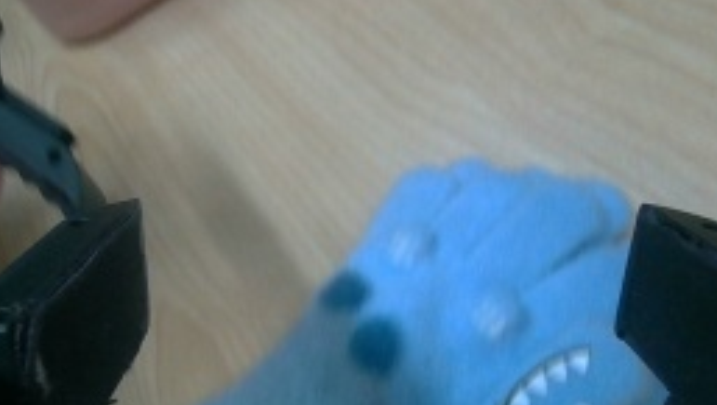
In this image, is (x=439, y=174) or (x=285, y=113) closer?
(x=439, y=174)

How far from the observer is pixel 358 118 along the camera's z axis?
226 millimetres

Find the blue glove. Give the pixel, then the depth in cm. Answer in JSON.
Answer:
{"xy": [458, 350], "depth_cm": 14.2}

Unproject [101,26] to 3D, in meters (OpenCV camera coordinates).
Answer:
(-0.127, -0.087, 0.294)

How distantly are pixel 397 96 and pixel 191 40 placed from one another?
11.4cm

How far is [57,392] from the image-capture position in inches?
2.62

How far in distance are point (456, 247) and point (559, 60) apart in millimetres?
96

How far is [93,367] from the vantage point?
2.96 inches

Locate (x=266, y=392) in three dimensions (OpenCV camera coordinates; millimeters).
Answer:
(-22, 44, 140)

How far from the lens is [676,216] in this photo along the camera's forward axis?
0.09 m

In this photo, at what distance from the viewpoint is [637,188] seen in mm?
182

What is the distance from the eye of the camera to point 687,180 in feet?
0.59

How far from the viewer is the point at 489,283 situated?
0.500 ft

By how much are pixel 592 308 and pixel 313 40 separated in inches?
6.50

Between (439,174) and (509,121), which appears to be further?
(509,121)

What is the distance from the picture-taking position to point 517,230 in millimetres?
163

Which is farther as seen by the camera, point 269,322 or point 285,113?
point 285,113

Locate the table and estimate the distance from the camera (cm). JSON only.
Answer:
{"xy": [514, 29], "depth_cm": 23.3}

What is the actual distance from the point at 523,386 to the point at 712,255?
6.5 cm
